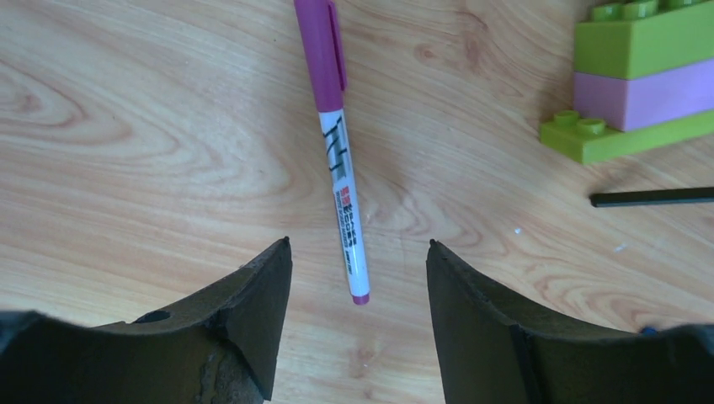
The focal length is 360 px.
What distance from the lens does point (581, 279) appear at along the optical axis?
0.208 metres

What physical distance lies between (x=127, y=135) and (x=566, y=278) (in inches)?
9.12

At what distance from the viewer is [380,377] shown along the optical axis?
8.92 inches

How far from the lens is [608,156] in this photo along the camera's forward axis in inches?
5.50

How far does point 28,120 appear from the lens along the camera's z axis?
14.3 cm

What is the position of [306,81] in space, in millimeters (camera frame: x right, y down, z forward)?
(-23, -50, 147)

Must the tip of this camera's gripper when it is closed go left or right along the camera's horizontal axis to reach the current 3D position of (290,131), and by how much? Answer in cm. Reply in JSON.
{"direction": "left", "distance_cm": 3.0}

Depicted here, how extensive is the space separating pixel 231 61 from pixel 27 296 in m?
0.156

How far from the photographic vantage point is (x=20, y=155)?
0.148m

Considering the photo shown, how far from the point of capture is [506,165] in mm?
172

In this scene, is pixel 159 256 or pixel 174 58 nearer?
pixel 174 58

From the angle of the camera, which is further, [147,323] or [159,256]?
[159,256]

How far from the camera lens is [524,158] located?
0.563 ft

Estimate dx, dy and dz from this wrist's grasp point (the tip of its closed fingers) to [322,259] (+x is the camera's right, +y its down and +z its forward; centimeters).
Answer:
(-2.0, 1.0, 3.6)

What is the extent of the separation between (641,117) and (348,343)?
178 mm

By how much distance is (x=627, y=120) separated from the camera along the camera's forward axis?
0.134m

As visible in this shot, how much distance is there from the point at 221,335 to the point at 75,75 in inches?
5.12

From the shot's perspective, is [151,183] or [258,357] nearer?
[258,357]

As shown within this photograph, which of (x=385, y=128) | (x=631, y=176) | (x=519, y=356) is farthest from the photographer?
(x=631, y=176)

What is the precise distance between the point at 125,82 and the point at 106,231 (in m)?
0.070

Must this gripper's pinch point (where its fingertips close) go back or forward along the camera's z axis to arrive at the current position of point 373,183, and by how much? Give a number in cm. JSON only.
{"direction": "forward", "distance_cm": 2.0}

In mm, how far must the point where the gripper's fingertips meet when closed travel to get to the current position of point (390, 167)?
41

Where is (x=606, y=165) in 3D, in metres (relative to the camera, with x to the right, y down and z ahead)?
(0.120, -0.020, 0.177)

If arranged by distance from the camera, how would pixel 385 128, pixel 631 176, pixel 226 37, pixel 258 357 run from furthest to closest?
pixel 631 176, pixel 385 128, pixel 226 37, pixel 258 357

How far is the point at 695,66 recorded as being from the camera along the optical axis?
0.128 metres

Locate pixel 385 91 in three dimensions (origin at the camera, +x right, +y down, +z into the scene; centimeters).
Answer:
(0.9, -4.8, 15.2)

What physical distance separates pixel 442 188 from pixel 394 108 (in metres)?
0.045
